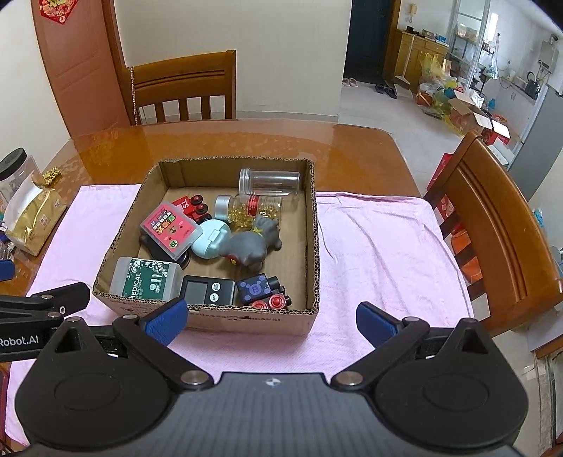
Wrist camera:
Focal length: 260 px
From the lens, the spot at 409,98 is about 2.715 m away.
In this photo, of the spot at 364,433 and the spot at 297,184, the more distant one is the spot at 297,184.
Measured point to point, the spot at 409,98 and the spot at 271,229 are 3.530 m apart.
Along the camera's viewing axis, the spot at 225,280 is 0.317 m out.
Measured in 3D, the distance from the spot at 225,280 to the spot at 141,190 is 0.187 m.
